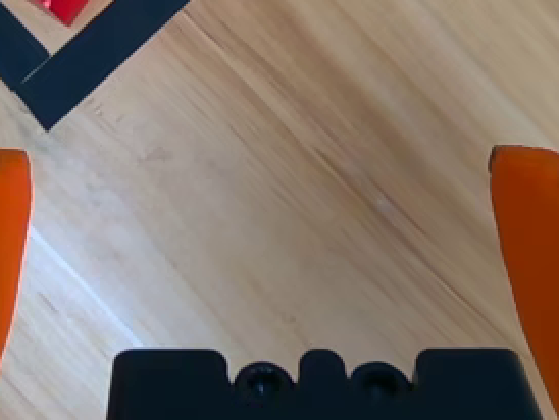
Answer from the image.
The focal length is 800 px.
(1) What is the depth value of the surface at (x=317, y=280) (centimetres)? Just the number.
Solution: 30
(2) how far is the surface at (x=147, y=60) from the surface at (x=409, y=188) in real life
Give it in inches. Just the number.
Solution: 4
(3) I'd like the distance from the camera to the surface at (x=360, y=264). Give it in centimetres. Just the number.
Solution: 30
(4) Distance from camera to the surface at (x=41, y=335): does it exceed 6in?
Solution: yes
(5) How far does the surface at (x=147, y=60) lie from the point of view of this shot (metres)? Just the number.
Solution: 0.29
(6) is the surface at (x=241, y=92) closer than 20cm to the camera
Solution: no
